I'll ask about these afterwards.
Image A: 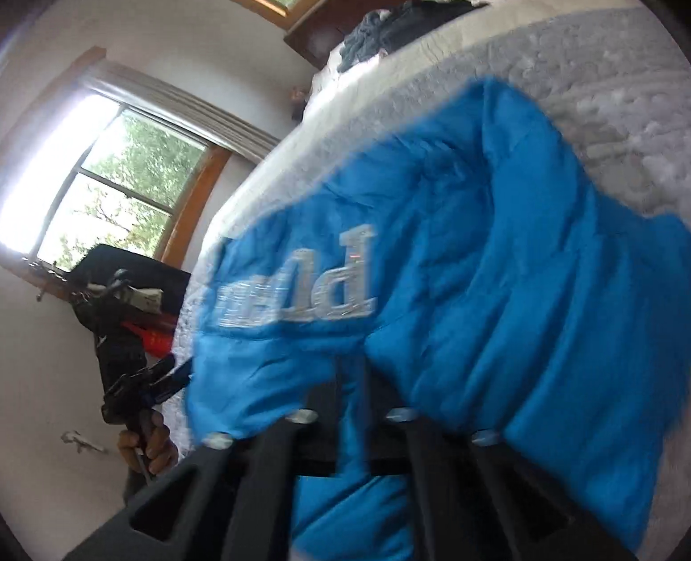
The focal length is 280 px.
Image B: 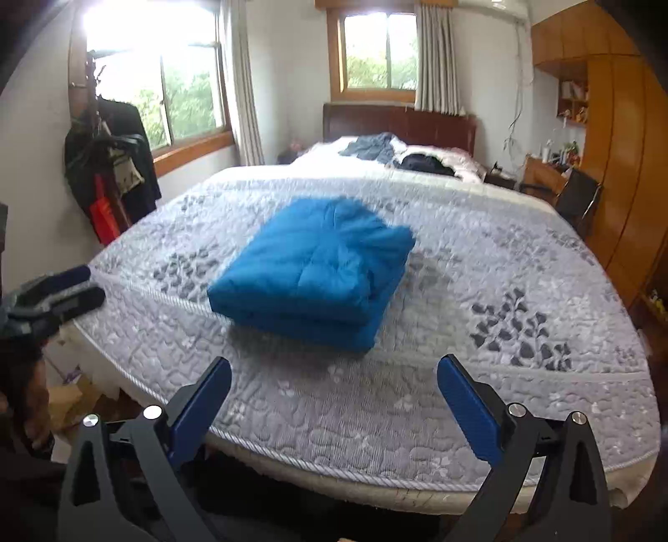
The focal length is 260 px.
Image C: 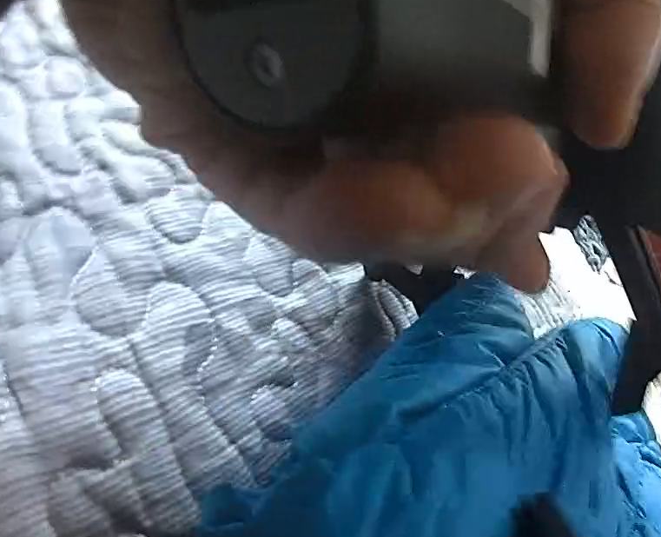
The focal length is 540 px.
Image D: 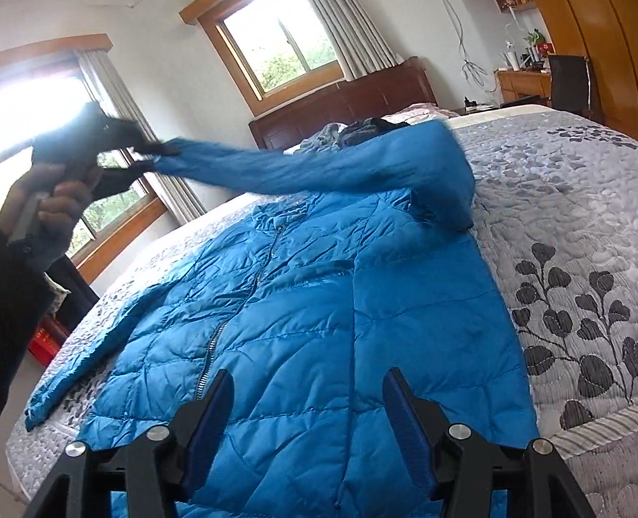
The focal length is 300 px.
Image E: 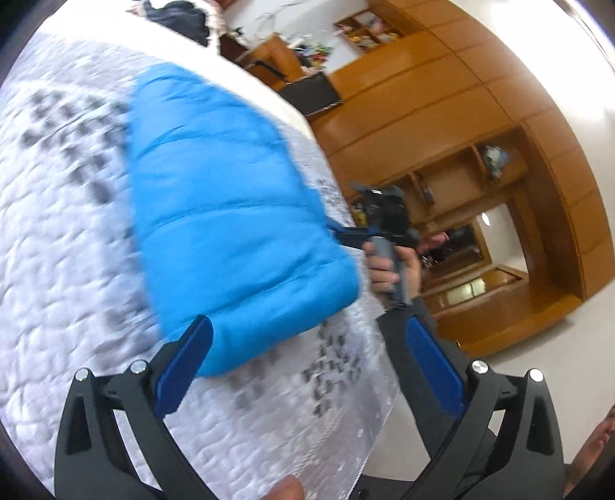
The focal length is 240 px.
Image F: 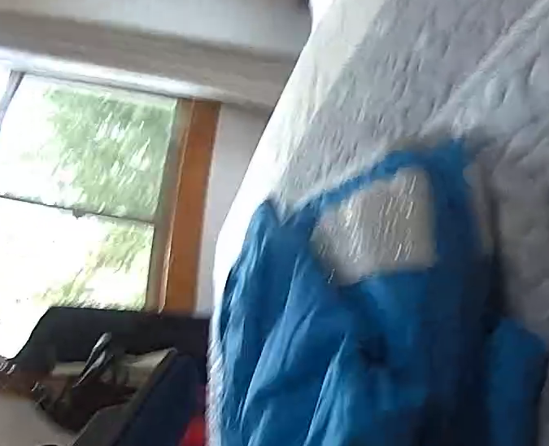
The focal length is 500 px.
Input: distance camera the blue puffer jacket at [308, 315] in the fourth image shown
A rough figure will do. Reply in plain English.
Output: The camera is 23 centimeters from the blue puffer jacket at [308, 315] in the fourth image shown.
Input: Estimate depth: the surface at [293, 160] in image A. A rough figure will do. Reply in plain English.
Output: Approximately 43 centimeters.
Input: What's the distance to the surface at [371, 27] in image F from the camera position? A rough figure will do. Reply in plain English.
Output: About 36 centimeters.
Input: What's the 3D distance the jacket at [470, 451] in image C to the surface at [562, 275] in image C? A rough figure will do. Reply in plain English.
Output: About 35 centimeters.
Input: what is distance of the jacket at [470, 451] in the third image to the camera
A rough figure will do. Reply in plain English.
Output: It's about 11 centimeters away.
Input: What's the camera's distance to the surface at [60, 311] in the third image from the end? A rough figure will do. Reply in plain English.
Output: Maybe 104 centimeters.
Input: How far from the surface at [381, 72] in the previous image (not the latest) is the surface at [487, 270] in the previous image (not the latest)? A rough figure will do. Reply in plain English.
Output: Around 297 centimeters, point to point.
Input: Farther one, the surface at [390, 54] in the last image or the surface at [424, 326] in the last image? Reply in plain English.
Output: The more distant is the surface at [390, 54] in the last image.
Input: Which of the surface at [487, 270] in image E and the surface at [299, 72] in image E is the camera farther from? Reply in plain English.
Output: The surface at [487, 270] in image E is the more distant one.
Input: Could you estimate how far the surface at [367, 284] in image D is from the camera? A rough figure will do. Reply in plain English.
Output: Maybe 24 centimeters.
